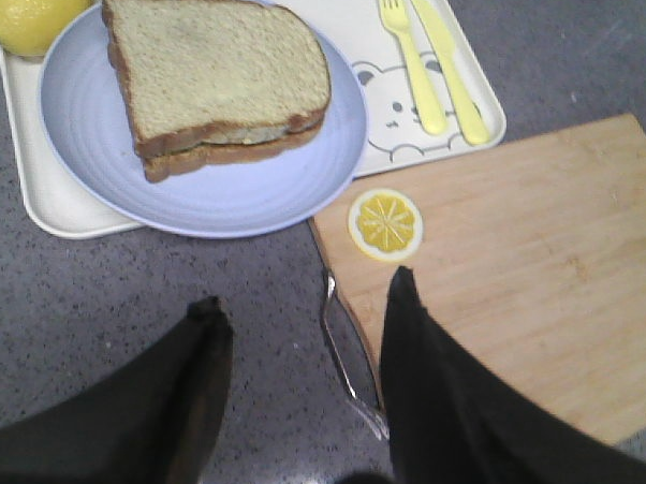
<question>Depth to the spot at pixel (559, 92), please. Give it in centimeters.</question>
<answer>49.6 cm.</answer>
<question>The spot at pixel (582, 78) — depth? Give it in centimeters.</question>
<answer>Somewhere near 51.1 cm.</answer>
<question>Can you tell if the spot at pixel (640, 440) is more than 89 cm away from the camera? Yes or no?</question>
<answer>No</answer>
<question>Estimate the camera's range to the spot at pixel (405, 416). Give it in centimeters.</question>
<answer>The camera is 10.7 cm from the spot at pixel (405, 416).</answer>
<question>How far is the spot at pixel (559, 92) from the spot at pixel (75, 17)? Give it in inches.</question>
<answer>About 16.5 in.</answer>
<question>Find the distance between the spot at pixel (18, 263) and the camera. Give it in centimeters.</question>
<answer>Roughly 33.4 cm.</answer>
